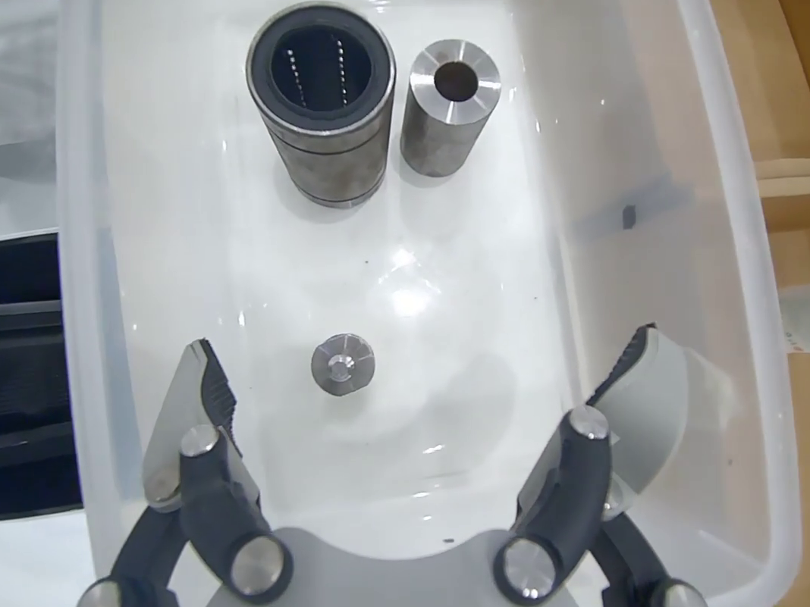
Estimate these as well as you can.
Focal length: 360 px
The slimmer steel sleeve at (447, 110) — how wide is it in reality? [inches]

Looks like 1.4 in.

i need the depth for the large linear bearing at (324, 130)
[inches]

Around 4.8 in.

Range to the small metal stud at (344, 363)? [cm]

It's roughly 14.1 cm from the lens.

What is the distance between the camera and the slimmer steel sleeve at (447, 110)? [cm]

Close to 14.5 cm.

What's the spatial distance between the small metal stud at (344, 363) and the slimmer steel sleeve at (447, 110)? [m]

The distance is about 0.110 m.

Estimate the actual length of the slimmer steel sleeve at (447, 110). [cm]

About 6.0 cm, I think.

